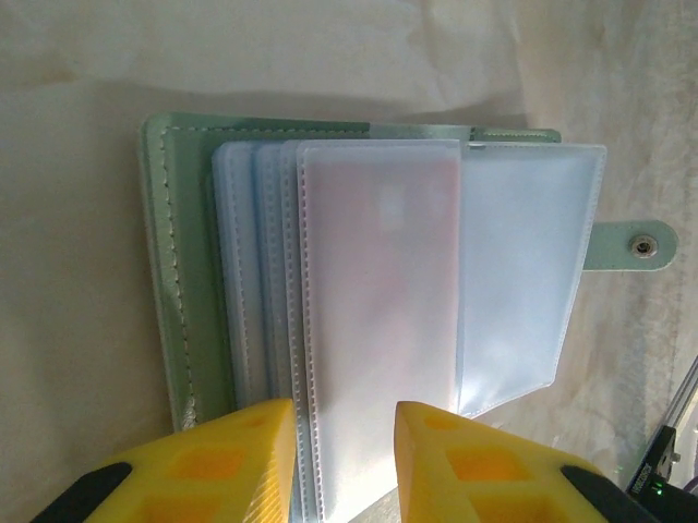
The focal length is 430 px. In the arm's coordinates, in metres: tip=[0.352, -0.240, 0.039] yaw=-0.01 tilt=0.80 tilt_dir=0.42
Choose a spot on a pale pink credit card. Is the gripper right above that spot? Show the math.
Pale pink credit card: pixel (376, 294)
Where the gripper would land: (329, 412)
Offset right in the picture ≈ 0.014 m
Offset up in the picture ≈ 0.025 m
Picture right, in the arm's axes = (cos(yaw), sin(yaw)) = (cos(-0.01), sin(-0.01)) = (1.000, -0.010)
Picture up, in the arm's axes = (-sin(yaw), cos(yaw)) = (0.010, 1.000)
Move = offset right × picture right + offset up × picture up = 0.014 × (1.000, -0.010) + 0.025 × (0.010, 1.000) = (0.014, 0.025) m
Target = tip + move = (0.352, -0.240) + (0.014, 0.025) = (0.366, -0.215) m
Distance to move = √(0.014² + 0.025²) = 0.029 m
Lined up (within 0.02 m)? 0.029 ≥ 0.02, so no
